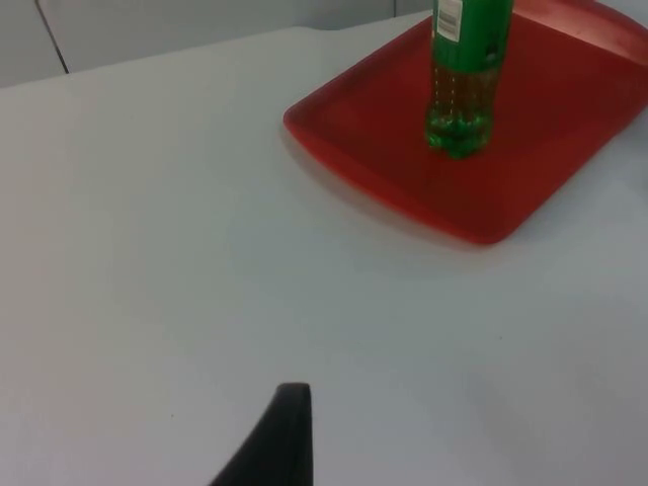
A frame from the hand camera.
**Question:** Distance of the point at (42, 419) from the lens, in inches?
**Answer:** About 17.0 in

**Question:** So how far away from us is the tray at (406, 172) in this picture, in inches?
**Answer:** About 22.5 in

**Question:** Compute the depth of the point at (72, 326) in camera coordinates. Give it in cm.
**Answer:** About 48.1 cm

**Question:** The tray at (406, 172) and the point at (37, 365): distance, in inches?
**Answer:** About 13.6 in

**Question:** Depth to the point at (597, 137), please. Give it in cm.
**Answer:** About 58.5 cm

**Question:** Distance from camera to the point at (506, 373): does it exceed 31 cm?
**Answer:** Yes

